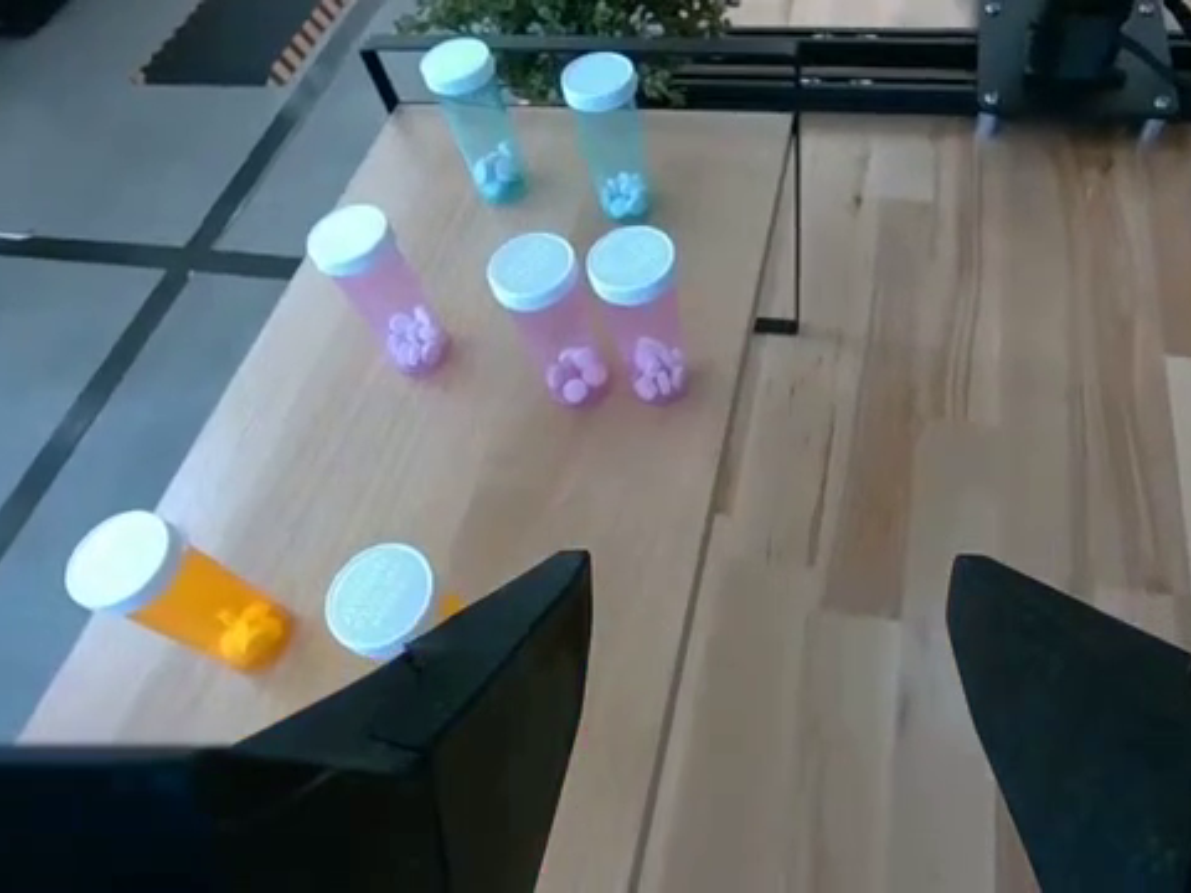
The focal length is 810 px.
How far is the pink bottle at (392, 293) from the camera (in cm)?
27.7
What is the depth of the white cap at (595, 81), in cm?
29.6
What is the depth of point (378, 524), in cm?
26.9
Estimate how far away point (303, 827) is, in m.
0.042
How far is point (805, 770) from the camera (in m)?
0.353
